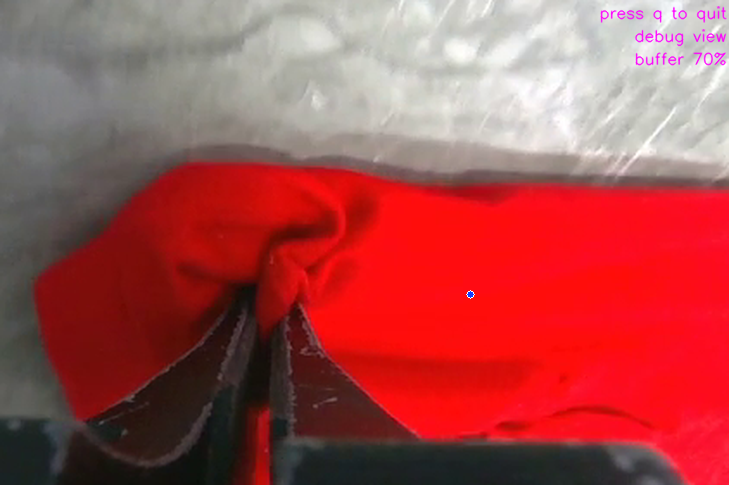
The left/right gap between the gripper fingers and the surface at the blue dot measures 55mm right.
